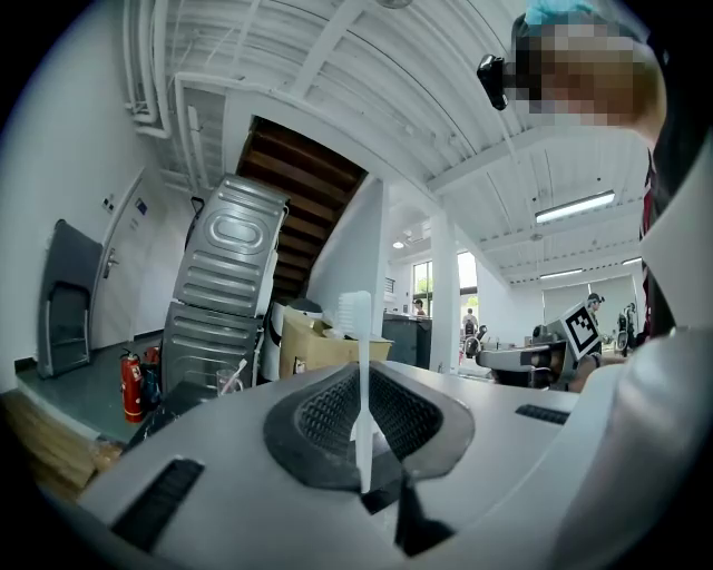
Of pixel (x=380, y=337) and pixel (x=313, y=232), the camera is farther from pixel (x=313, y=232).
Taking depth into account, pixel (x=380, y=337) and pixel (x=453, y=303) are 1.04 metres apart.
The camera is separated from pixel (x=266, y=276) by 0.97 metres.
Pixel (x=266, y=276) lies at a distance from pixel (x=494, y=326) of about 6.75 metres.
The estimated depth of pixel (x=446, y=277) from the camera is 1.76 metres.
